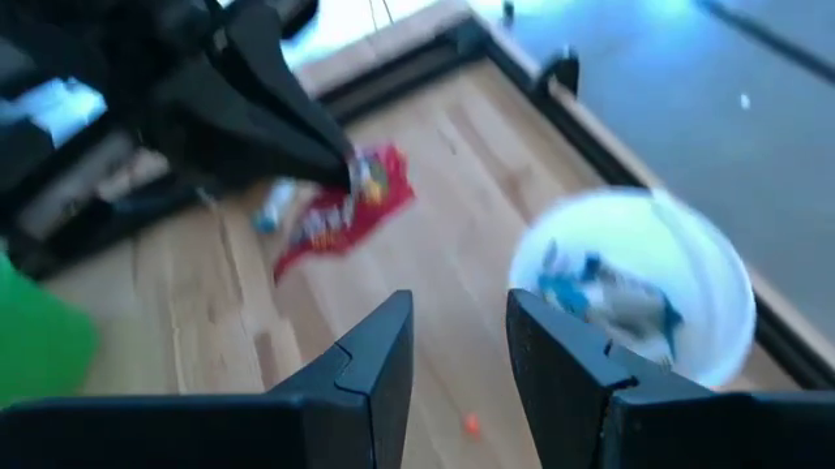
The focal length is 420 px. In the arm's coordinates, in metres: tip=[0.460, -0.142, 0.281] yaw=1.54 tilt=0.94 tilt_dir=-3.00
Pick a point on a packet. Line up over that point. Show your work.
Packet: at (346, 210)
Going straight down, the gripper lands at: (518, 437)
Offset right in the image ≈ -0.051 m
Offset up in the image ≈ 0.055 m
Image right, in the arm's axes = (cos(yaw), sin(yaw)) = (cos(1.54), sin(1.54)) = (0.031, 1.000)
Image up, in the arm's axes = (-sin(yaw), cos(yaw)) = (-1.000, 0.031)
Move = offset right · image right + offset up · image up = -0.051 · (0.031, 1.000) + 0.055 · (-1.000, 0.031) = (-0.057, -0.049) m
Target = tip + move = (0.460, -0.142) + (-0.057, -0.049) = (0.403, -0.191) m
Length of the move = √((-0.057)² + (-0.049)²) = 0.075 m
Lined up already (within 0.02 m)? 0.075 ≥ 0.02, so no
